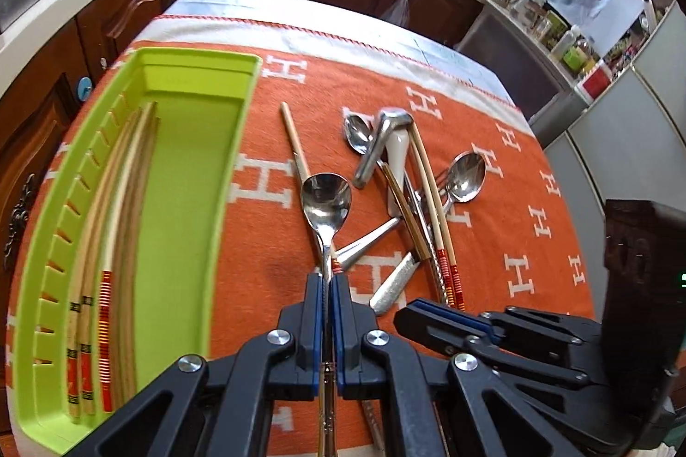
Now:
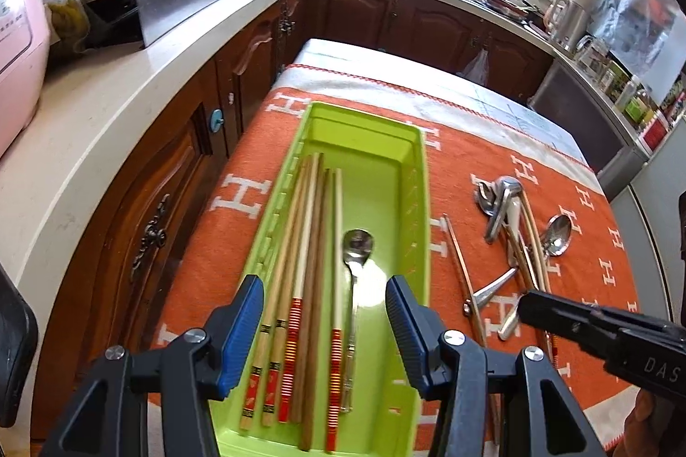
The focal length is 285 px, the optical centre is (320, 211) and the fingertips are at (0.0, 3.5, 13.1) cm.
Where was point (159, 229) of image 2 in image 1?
[23, 211]
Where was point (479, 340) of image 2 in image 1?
[339, 316]
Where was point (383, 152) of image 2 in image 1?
[223, 91]
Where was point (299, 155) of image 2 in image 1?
[115, 109]
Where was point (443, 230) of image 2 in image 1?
[290, 174]
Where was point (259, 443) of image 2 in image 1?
[81, 433]
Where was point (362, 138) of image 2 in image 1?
[196, 78]
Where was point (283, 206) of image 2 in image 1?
[85, 168]
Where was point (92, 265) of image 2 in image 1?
out of view
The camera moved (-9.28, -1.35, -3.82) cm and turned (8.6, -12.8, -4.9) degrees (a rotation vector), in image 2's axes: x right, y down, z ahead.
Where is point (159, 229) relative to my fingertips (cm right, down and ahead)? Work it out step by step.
In image 1: (23, 211)
Lens distortion: too large to triangulate
Depth by eye ≈ 29.8 cm
Right of the camera ≈ -19.0 cm
Down from the camera ≈ 2.1 cm
Offset = (right, down, depth) − fingertips = (-19.0, 2.1, 29.8) − (0.0, 3.5, 13.1) = (-19.0, -1.4, 16.7) cm
Between the fingers? no
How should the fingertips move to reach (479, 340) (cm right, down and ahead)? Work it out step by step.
In image 1: (339, 316)
Lens distortion: too large to triangulate
Depth by eye ≈ 19.5 cm
Right of the camera ≈ 13.5 cm
Down from the camera ≈ 10.9 cm
Offset = (right, down, depth) − fingertips = (13.5, 10.9, 19.5) − (0.0, 3.5, 13.1) = (13.5, 7.4, 6.4) cm
Between the fingers? no
